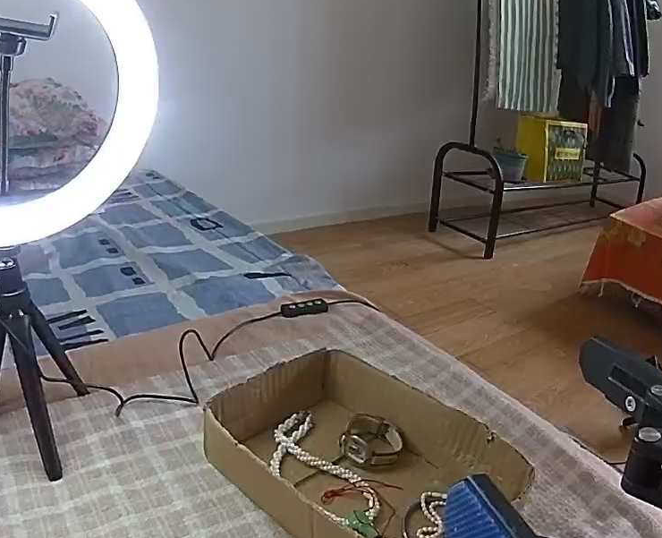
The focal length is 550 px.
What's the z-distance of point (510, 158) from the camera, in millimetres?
It's about 2131 mm away.

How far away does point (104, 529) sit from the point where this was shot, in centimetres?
It's roughly 38.6 cm from the lens.

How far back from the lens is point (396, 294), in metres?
The depth is 1.671 m.

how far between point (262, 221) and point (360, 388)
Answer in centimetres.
Straight line: 155.0 cm.

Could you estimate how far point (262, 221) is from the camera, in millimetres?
Depth: 2049 mm.

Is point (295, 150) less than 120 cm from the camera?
No

